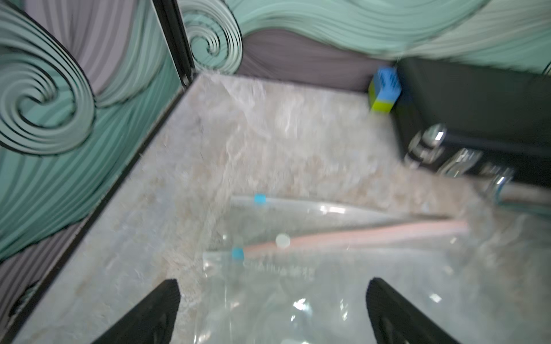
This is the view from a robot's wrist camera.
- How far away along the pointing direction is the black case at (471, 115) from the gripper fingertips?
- 0.201 m or so.
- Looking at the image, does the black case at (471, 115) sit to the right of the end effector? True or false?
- true
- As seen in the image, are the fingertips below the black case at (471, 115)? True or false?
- True.
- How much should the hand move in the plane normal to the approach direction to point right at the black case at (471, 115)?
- Shift 0.266 m to the right and 0.040 m up.
